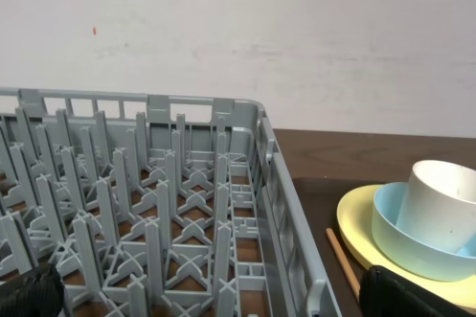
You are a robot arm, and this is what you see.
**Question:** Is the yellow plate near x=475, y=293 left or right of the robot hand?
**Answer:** right

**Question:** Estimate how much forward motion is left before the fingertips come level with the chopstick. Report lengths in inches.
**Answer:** 6.1

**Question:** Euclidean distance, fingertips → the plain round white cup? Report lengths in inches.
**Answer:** 11.2

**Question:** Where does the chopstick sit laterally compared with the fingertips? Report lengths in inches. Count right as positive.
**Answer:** 5.5

